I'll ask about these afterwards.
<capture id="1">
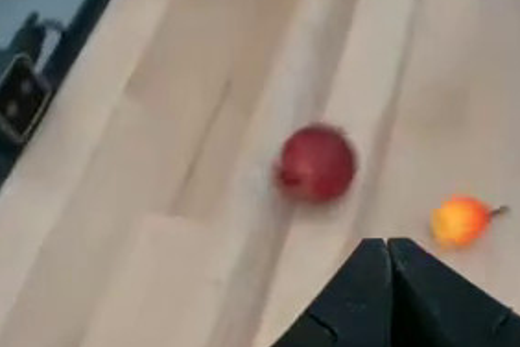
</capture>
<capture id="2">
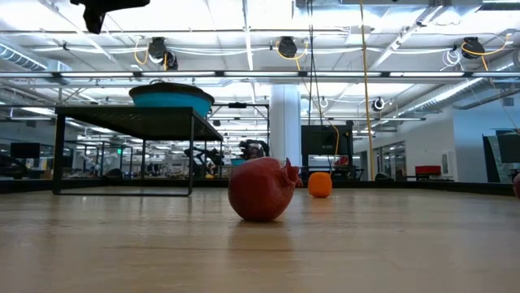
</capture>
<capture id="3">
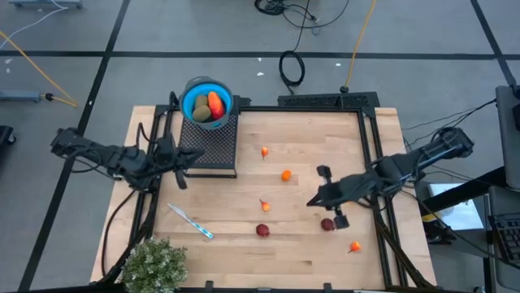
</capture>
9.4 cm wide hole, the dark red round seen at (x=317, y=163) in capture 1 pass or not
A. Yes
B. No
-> A
